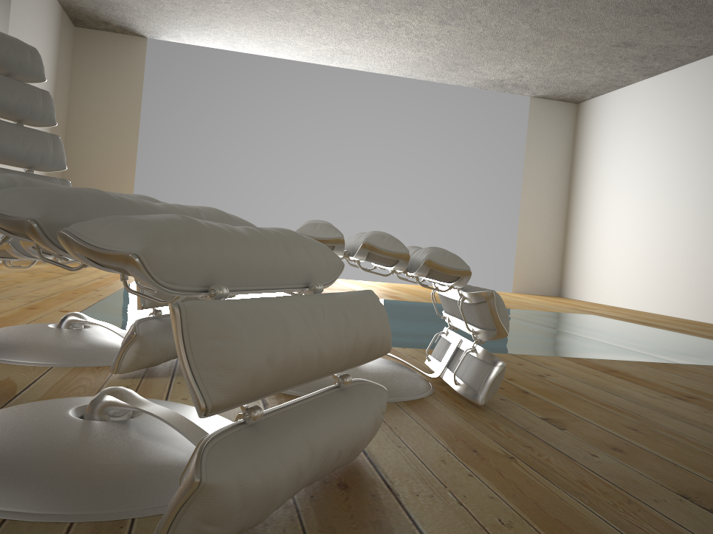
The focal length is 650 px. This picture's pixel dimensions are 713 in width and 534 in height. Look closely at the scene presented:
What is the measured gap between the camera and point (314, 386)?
163 cm

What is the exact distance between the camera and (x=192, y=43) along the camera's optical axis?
7.12 metres

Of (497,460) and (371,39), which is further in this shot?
(371,39)

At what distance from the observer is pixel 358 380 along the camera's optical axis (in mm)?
1152

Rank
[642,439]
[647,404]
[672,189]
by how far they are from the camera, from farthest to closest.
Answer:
[672,189] → [647,404] → [642,439]

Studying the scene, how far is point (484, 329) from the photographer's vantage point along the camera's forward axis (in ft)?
5.52

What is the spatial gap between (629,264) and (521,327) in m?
3.70

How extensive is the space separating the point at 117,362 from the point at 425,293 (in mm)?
4952

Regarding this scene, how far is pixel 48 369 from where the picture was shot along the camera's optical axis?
1.65m

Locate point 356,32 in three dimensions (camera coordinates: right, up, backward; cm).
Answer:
(0, 226, -627)

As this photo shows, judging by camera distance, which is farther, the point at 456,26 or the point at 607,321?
the point at 456,26

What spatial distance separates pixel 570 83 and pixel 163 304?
7.33 metres

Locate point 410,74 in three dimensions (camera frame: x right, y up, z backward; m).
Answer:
(0.63, 2.24, -7.58)

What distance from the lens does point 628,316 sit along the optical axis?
574cm

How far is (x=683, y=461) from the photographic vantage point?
1347mm

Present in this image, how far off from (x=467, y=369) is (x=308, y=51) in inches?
235

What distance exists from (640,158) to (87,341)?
646 cm

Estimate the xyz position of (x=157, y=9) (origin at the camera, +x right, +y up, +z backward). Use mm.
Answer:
(-1874, 2430, -6122)

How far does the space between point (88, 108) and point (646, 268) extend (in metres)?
6.08

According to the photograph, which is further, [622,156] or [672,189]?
[622,156]

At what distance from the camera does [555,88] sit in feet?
24.8

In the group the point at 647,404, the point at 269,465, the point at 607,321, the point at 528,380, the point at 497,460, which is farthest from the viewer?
the point at 607,321

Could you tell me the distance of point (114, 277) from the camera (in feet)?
15.7
